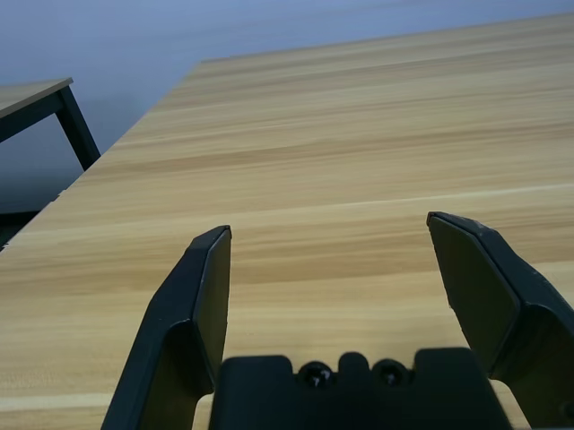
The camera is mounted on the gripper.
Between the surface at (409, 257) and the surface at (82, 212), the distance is 0.261 m.
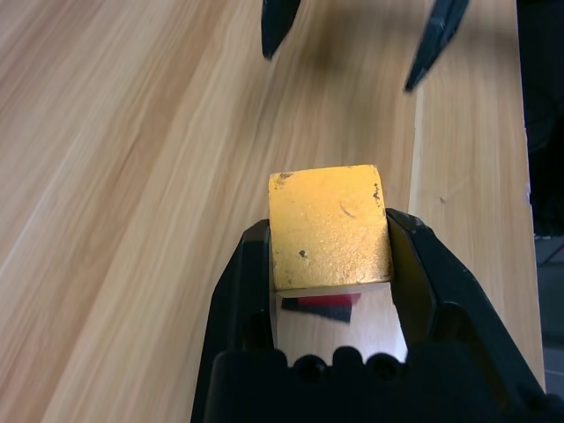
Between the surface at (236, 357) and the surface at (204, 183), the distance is 0.236 m.
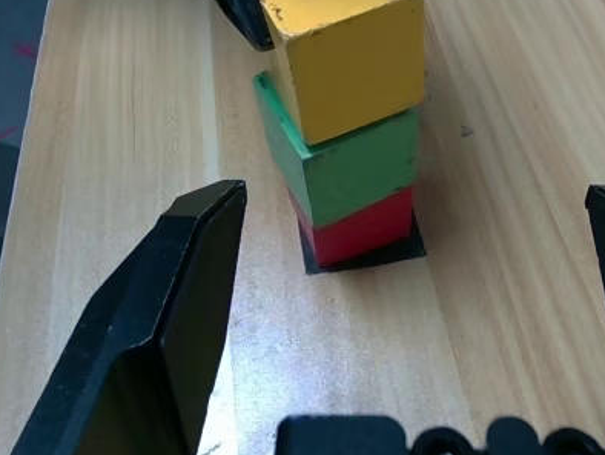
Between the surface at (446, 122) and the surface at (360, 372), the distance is 0.123 m.
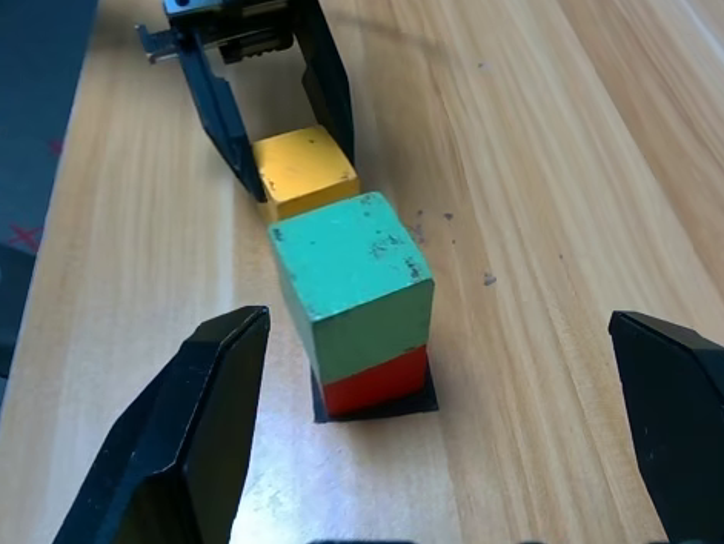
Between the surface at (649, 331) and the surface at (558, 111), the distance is 0.255 m.
